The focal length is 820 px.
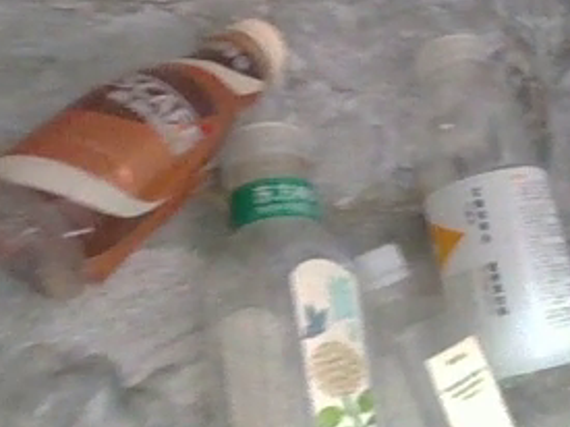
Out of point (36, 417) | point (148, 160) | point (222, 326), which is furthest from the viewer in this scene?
point (222, 326)

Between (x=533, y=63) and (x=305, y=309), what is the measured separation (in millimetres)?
307

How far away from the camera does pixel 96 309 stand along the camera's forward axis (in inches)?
13.51

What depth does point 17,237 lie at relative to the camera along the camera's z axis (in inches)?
11.71

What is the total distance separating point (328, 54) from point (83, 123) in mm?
182

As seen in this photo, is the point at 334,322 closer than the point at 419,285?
Yes

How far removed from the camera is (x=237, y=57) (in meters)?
0.368

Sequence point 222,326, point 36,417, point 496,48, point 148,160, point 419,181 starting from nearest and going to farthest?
point 36,417 → point 148,160 → point 222,326 → point 419,181 → point 496,48

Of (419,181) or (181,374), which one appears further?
(419,181)

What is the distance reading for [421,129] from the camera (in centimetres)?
46.6

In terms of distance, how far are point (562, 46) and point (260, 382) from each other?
367 millimetres

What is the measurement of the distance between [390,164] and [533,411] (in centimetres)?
15.9

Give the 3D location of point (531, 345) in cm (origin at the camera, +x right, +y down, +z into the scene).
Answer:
(11.7, 6.2, 37.8)

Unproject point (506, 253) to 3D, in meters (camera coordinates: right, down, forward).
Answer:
(0.109, 0.020, 0.391)

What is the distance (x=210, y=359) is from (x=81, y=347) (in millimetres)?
55

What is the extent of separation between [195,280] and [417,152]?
159mm

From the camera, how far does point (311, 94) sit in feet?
1.421

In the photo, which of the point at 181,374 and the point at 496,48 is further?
the point at 496,48

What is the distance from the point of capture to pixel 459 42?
0.481 metres

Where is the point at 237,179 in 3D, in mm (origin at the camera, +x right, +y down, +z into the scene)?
(-20, -15, 363)

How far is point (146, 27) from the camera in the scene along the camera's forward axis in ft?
1.290

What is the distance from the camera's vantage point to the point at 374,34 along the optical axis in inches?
18.46

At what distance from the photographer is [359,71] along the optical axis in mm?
454
